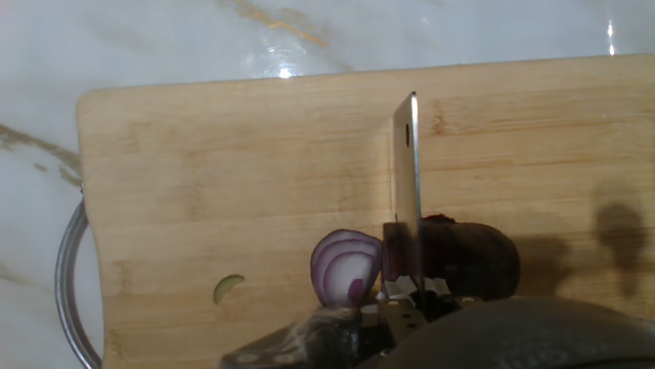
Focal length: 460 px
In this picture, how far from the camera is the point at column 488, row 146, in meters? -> The depth is 0.262m.
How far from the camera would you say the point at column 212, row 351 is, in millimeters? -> Around 270mm.
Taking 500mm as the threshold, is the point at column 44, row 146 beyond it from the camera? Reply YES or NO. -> NO
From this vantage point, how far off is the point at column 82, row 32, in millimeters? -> The depth is 280mm.
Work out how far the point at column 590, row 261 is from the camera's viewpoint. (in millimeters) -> It's 265mm away.
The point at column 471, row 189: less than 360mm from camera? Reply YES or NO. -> YES
